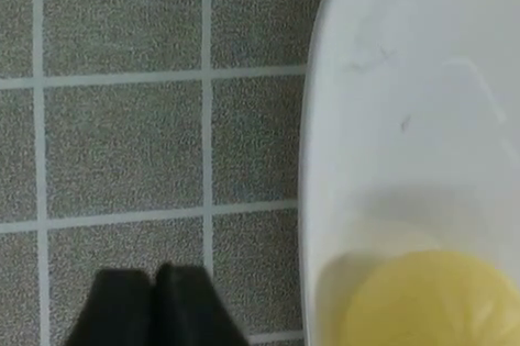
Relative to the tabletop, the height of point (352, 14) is 2.4cm.
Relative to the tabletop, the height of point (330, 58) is 2.5cm.
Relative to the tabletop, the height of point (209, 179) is 0.0cm.
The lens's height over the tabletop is 26.5cm.
